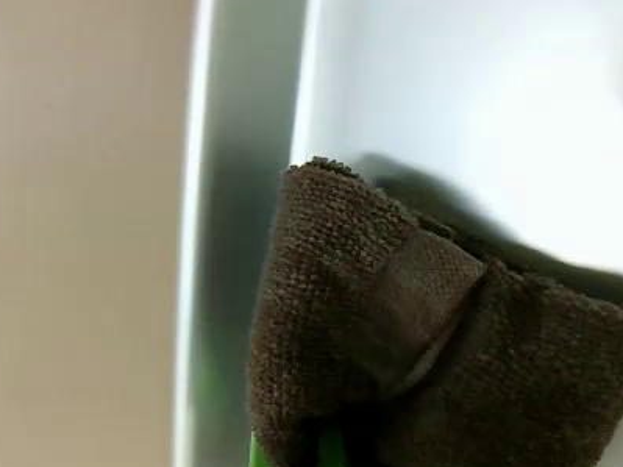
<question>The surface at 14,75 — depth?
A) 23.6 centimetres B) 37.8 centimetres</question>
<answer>A)</answer>
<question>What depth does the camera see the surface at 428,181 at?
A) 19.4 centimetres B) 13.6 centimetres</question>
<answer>B)</answer>
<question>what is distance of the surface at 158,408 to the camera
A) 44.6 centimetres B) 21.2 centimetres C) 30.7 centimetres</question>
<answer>B)</answer>
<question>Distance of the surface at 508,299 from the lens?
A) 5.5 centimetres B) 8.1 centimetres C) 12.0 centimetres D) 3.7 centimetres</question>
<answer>C)</answer>
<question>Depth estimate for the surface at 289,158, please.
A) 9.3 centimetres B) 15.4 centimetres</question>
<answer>B)</answer>
